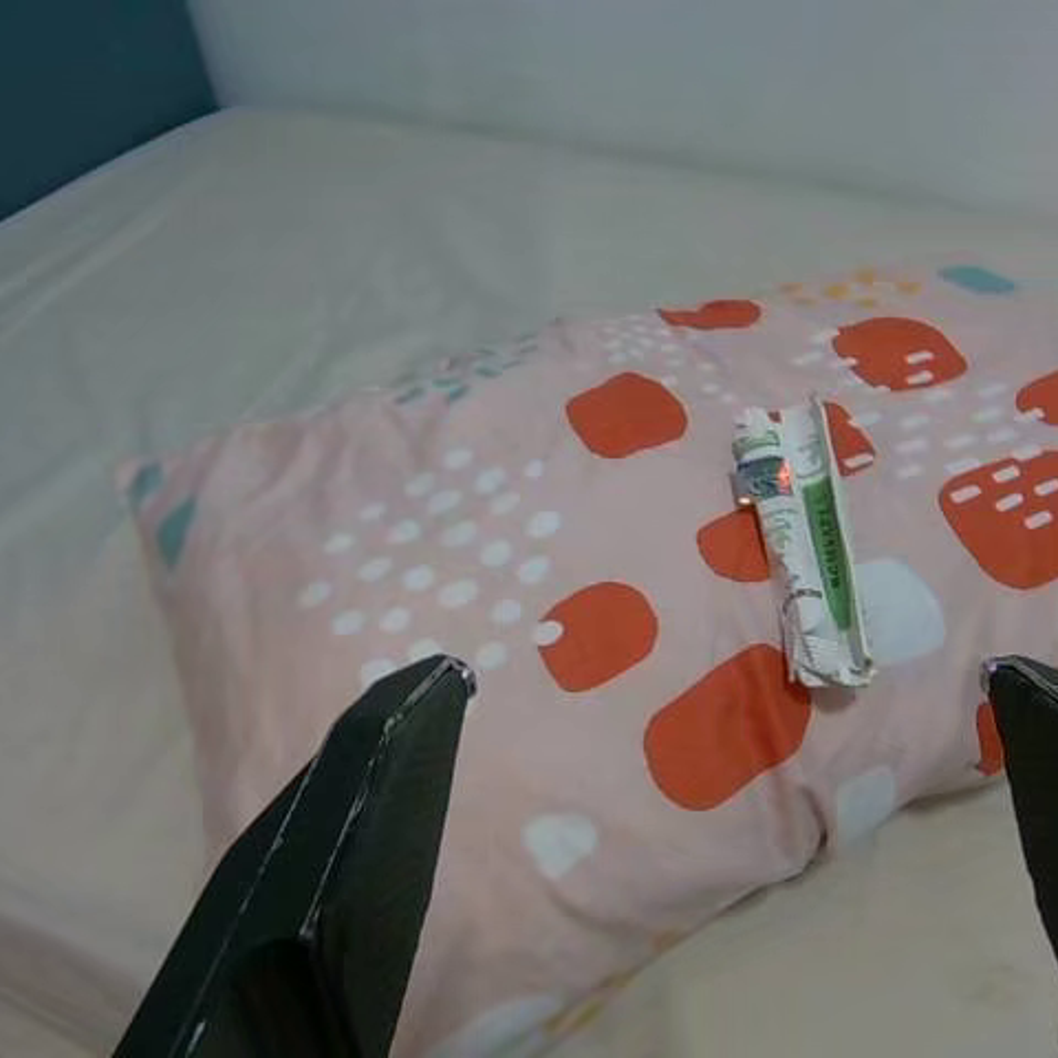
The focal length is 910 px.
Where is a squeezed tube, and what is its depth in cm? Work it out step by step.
Pixel: (807, 541)
Endpoints: (768, 556), (849, 538)
Apparent size = sqrt((849 - 768)**2 + (556 - 538)**2) = 83 px
True size ~ 3.5 cm
Depth = focal length * true size / apparent size = 910 * 3.5 / 83 = 38.4 cm
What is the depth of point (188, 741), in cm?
49.2
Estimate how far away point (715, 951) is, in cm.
41.2
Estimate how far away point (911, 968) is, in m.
0.406
